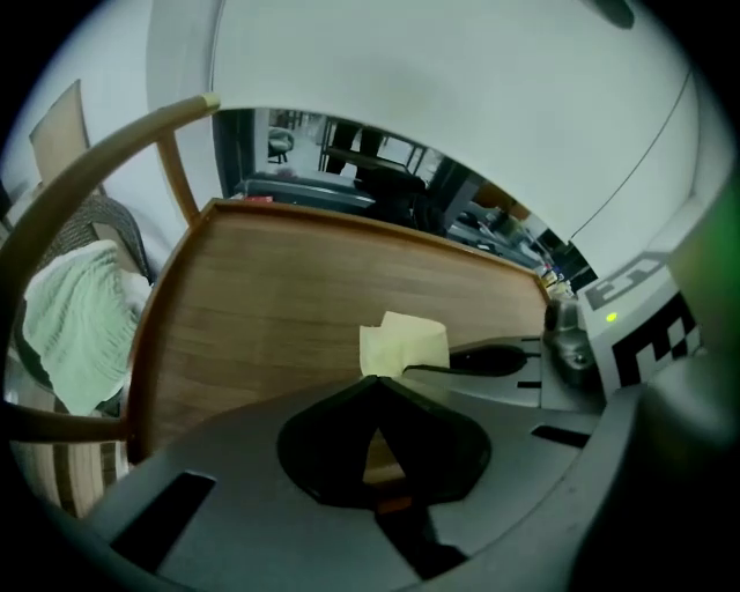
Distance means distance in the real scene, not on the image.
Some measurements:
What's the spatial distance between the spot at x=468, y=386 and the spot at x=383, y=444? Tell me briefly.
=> Roughly 9.1 centimetres in a straight line.
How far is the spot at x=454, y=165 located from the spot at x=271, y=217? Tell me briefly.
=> They're about 75.4 centimetres apart.
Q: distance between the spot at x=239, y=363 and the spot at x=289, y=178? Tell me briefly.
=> Somewhere around 85.2 centimetres.
